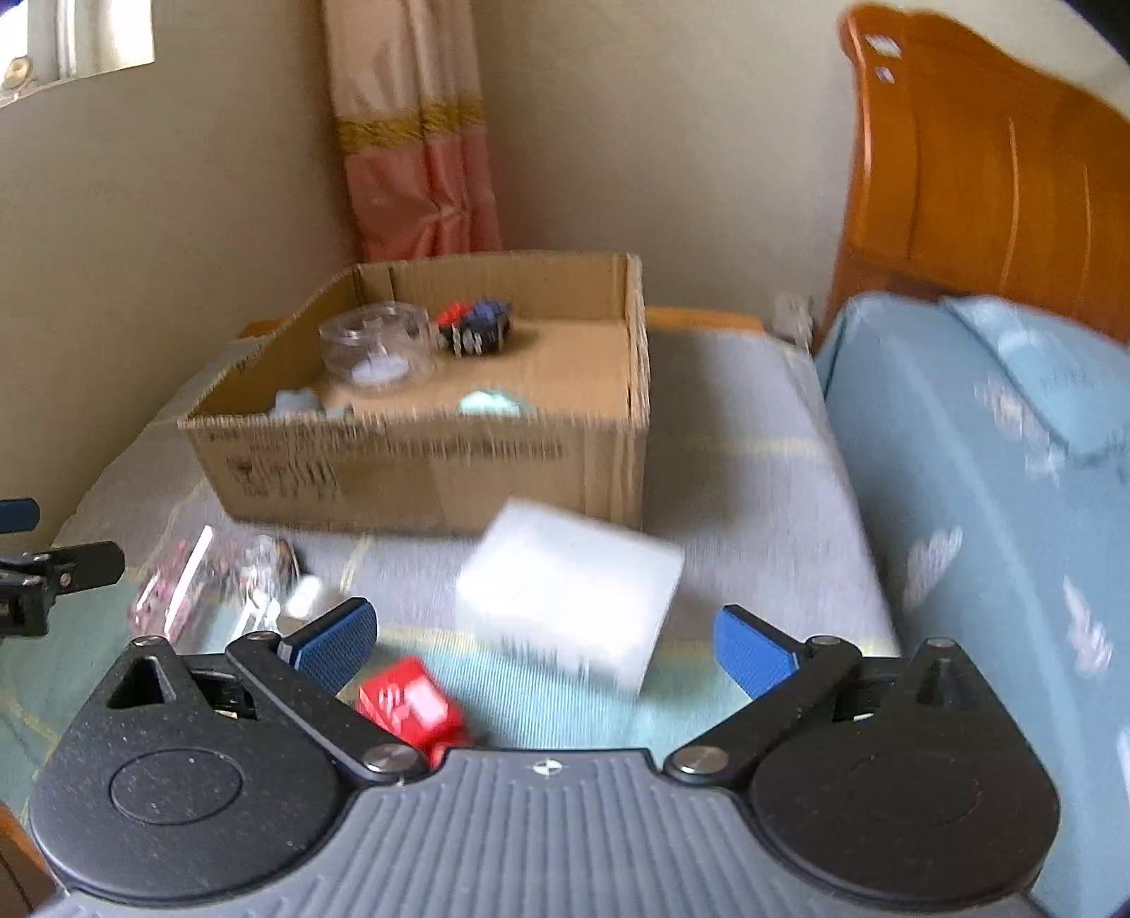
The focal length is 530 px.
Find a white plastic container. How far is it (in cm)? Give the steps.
Position in the image: (571, 591)
Edge pixels: (469, 558), (663, 622)
Apparent size = √((663 − 469)² + (622 − 558)²) = 204 px
Actual size ≈ 8.3 cm
Depth = focal length × actual size ÷ apparent size = 530 × 8.3 ÷ 204 = 21.6 cm
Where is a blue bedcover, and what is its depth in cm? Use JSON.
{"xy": [998, 543], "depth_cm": 39.5}
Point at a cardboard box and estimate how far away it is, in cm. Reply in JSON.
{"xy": [409, 463], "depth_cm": 24.5}
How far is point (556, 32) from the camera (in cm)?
75.1
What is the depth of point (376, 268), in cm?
42.4
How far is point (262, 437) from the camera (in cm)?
24.2
